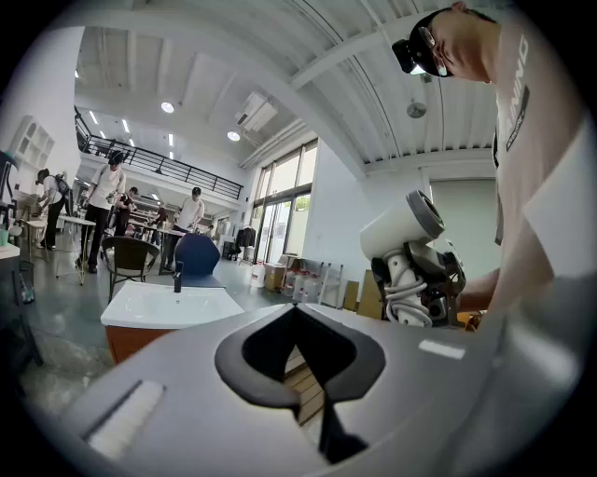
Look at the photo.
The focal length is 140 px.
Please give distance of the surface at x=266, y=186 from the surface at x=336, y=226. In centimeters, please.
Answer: 411.0 centimeters
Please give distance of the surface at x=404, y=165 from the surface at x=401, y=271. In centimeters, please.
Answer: 279.4 centimeters
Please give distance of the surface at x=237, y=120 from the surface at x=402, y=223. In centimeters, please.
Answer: 596.1 centimeters
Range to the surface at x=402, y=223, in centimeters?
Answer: 16.0 centimeters
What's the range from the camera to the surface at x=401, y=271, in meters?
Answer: 0.158 meters
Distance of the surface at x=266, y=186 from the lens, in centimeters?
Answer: 576.3 centimeters
